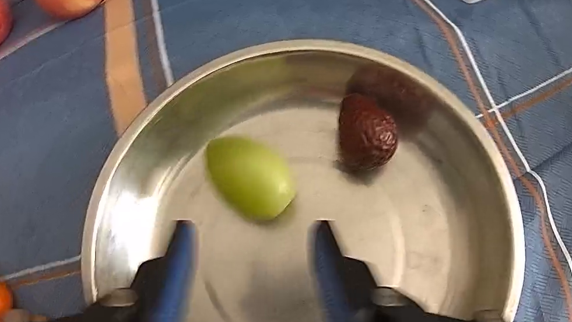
**Pick the steel bowl near (485, 252) as your reference: is the dark wrinkled fruit near (368, 141) to the left or to the right in the frame?**
left

**From the camera's view, to reach the steel bowl near (485, 252), which way must the green fruit near (249, 179) travel horizontally?**
right

**Tell me if the green fruit near (249, 179) is up or down from the steel bowl near (485, 252) in this photo.**
up

**Given a 25 mm finger opening, is the green fruit near (249, 179) too wide? Reply YES or NO.**
YES.

**Considering only the vertical axis of the image, is the steel bowl near (485, 252) down or up from the dark wrinkled fruit near (368, 141)?**
down

